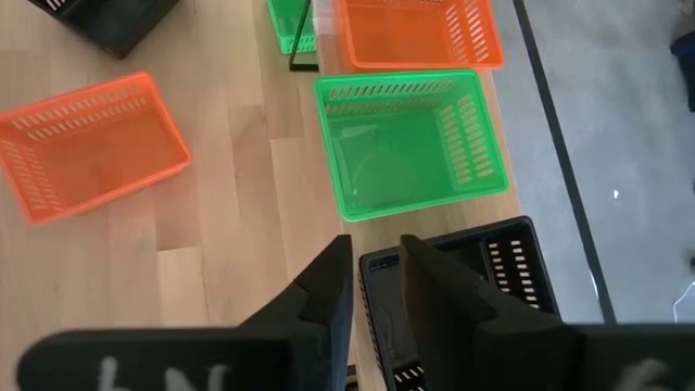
Question: Find the distance between the spot at (339, 136) and the spot at (366, 166).
1. 16.6cm
2. 2.0cm
3. 8.2cm
4. 4.0cm
Answer: 4.

Question: Based on this photo, what's the distance between the spot at (91, 78) and the spot at (529, 159)?
1. 218.0cm
2. 146.7cm
3. 98.8cm
4. 66.5cm
Answer: 2.

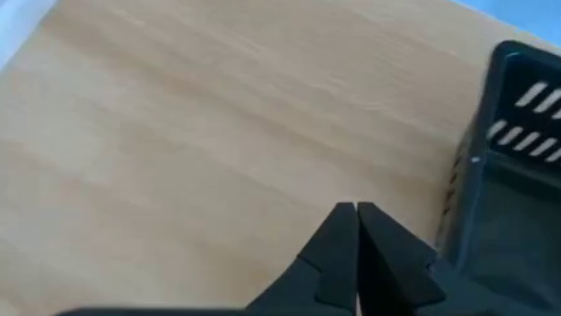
Question: Find the distance between the spot at (91, 233) and the spot at (31, 285).
1. 5.8cm
2. 2.7cm
Answer: 2.

Question: Based on this photo, what's the distance between the spot at (120, 15) and the spot at (125, 145)?
1. 22.5cm
2. 11.6cm
3. 6.0cm
4. 43.6cm
Answer: 3.

